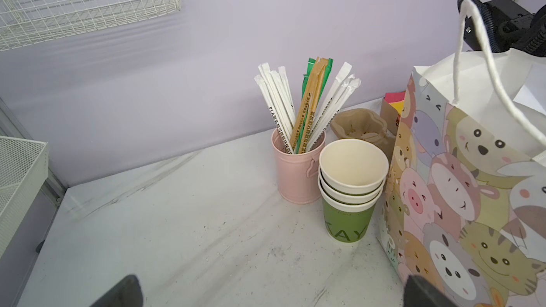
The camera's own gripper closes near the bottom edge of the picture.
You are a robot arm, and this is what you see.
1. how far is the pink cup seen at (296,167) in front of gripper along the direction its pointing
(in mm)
308 millimetres
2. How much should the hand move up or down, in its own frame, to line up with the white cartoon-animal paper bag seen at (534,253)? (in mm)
45 millimetres down
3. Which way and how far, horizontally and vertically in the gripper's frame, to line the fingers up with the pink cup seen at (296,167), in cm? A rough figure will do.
4 centimetres right, 14 centimetres down
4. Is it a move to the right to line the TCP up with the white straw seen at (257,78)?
no
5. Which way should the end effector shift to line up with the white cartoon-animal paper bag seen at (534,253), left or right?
right
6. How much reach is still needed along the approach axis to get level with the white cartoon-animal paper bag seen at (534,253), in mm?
55 millimetres
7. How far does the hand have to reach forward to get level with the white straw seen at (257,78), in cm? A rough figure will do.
39 centimetres
